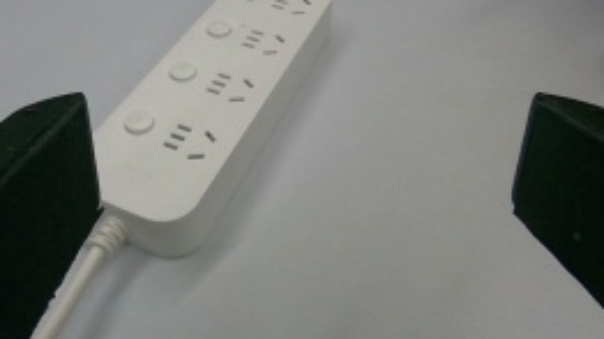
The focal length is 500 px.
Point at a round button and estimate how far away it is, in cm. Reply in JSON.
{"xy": [137, 123], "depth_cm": 25.2}
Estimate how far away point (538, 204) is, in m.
0.091
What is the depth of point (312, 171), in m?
0.271
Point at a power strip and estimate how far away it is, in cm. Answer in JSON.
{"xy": [180, 137], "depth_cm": 24.8}
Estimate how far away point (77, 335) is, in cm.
21.4
